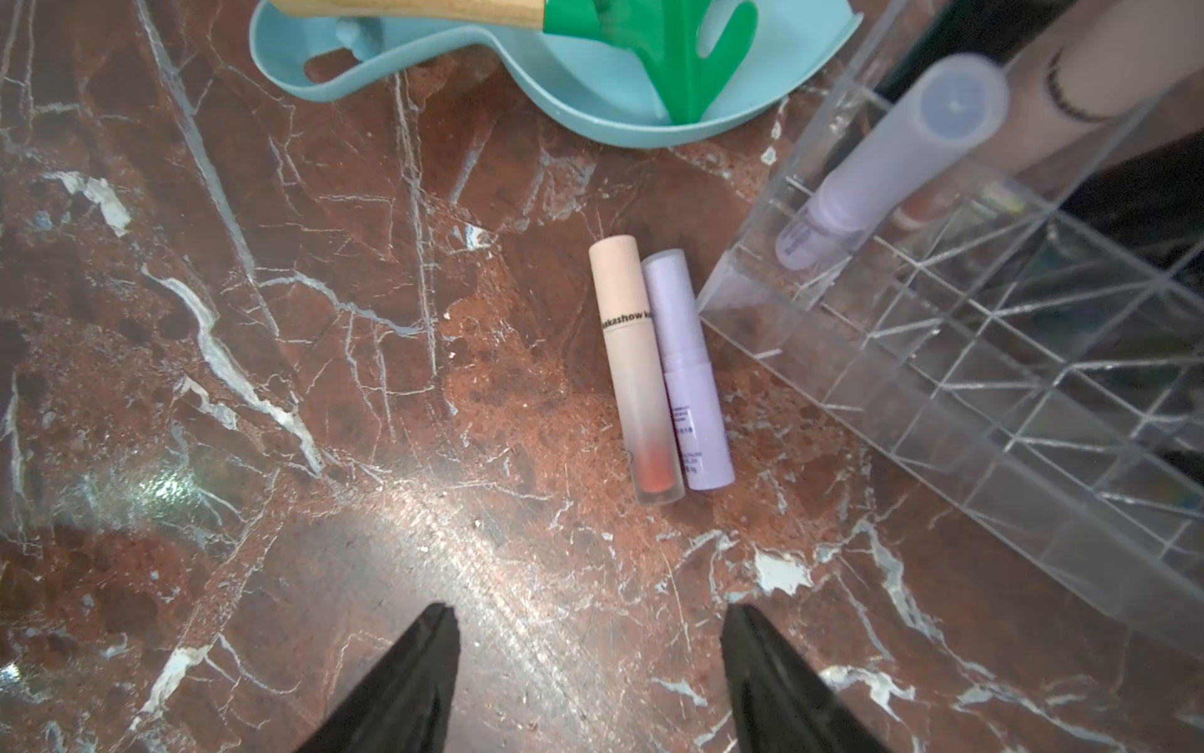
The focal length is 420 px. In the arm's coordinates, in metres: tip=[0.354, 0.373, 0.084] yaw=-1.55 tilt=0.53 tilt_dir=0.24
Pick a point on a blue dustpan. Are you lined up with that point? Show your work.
Blue dustpan: at (587, 82)
Spot straight below the gripper: (613, 525)
Gap right in the image: about -0.011 m
Gap up in the image: about 0.164 m
Image right, in the arm's axes = (cos(yaw), sin(yaw)) = (cos(-1.55), sin(-1.55)) = (0.021, -1.000)
Image up, in the arm's axes = (-sin(yaw), cos(yaw)) = (1.000, 0.021)
Move = gap right * image right + gap up * image up = -0.011 * (0.021, -1.000) + 0.164 * (1.000, 0.021) = (0.164, 0.014) m
Target = tip + move = (0.354, 0.373) + (0.164, 0.014) = (0.518, 0.387) m
Length of the move = sqrt(0.164^2 + 0.014^2) = 0.165 m
Lined up (within 0.02 m)? 0.165 >= 0.02, so no
